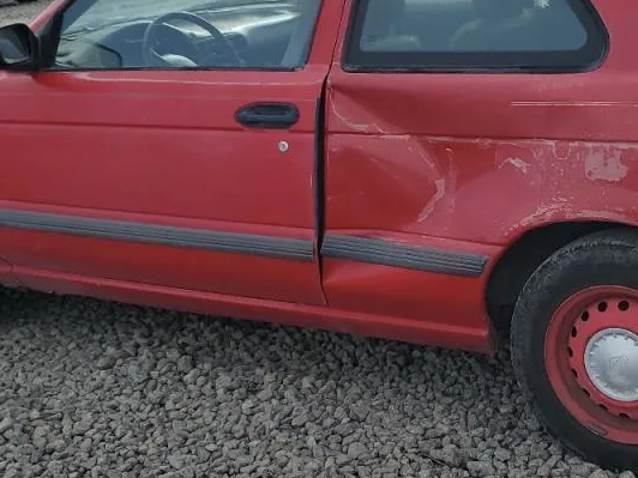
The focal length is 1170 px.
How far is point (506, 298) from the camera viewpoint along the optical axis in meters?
3.23

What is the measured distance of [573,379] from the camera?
310 cm

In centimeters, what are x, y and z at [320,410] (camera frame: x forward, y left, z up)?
(371, -1, -54)

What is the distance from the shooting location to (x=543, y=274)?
9.91ft

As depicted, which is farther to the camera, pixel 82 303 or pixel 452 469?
pixel 82 303

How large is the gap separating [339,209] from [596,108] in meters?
0.85

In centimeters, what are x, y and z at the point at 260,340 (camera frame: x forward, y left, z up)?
(428, 20, -37)

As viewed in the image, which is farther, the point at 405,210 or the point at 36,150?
the point at 36,150

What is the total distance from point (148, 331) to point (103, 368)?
0.32 m

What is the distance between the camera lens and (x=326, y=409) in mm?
3714

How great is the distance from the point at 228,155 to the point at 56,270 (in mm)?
998

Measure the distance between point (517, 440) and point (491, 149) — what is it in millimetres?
900

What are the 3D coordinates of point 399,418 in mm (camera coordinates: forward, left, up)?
(3596, -251, -552)

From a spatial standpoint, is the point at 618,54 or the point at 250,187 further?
the point at 250,187

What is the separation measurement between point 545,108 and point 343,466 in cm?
119

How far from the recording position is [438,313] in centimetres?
328

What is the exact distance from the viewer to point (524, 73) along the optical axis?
297 centimetres

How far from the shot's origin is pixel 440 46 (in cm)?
317

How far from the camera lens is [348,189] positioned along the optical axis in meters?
3.33

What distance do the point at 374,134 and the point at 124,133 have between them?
0.93m

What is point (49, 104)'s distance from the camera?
13.0 ft

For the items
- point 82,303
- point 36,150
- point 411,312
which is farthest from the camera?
point 82,303

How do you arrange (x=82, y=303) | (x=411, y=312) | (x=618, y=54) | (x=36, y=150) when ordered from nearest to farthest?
(x=618, y=54) → (x=411, y=312) → (x=36, y=150) → (x=82, y=303)
